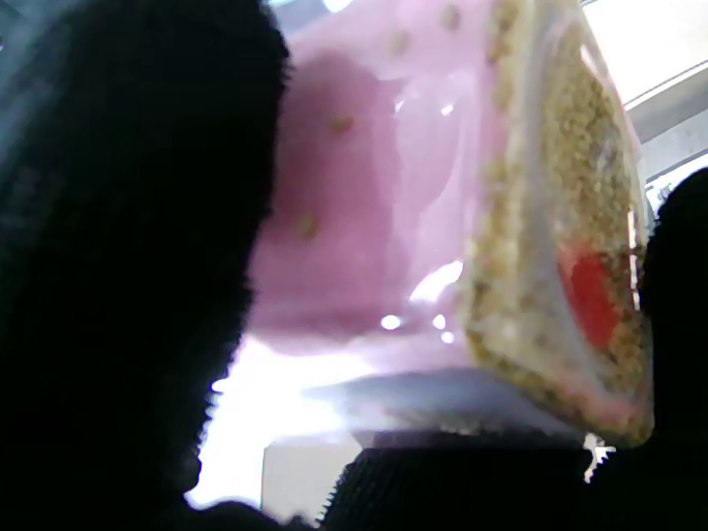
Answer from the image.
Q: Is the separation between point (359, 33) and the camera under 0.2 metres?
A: Yes
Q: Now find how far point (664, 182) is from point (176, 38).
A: roughly 0.76 metres
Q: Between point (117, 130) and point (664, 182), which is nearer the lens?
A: Point (117, 130), by the look of it.
